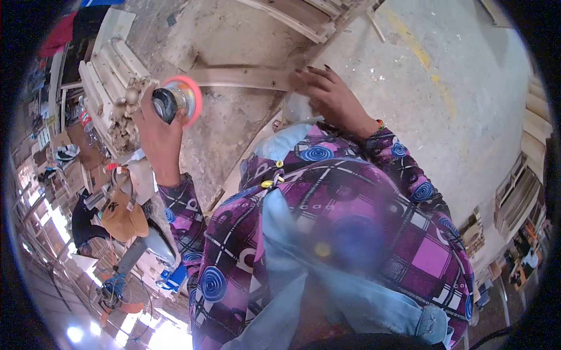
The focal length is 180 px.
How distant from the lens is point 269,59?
0.312m

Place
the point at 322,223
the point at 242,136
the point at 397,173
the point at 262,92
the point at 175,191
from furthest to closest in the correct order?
1. the point at 242,136
2. the point at 262,92
3. the point at 397,173
4. the point at 175,191
5. the point at 322,223

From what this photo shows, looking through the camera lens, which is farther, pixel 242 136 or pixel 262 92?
pixel 242 136

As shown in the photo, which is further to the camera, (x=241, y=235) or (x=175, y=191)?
(x=175, y=191)

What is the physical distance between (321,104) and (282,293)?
0.286m

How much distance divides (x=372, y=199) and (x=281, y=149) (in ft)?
0.617

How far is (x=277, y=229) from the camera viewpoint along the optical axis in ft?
0.515

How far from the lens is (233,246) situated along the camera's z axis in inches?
6.43

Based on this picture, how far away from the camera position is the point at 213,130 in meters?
0.419

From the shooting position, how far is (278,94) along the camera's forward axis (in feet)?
1.151

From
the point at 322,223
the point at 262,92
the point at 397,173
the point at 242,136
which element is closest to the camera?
the point at 322,223

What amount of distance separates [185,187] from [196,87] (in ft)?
0.647

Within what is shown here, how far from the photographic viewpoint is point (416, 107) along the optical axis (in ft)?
3.289

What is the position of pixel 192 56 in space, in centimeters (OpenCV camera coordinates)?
(-22.7, -30.1, 32.2)

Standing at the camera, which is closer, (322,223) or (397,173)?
(322,223)

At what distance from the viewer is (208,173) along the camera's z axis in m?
0.485

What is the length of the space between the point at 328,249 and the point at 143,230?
0.786 metres

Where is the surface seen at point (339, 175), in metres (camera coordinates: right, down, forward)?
(0.054, -0.003, 0.170)

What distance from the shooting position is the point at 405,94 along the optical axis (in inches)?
38.30

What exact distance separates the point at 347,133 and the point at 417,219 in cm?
21.0

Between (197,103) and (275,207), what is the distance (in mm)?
277

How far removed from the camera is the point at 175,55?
1.060 ft

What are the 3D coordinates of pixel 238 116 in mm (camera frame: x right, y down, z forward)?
(-107, -145, 393)
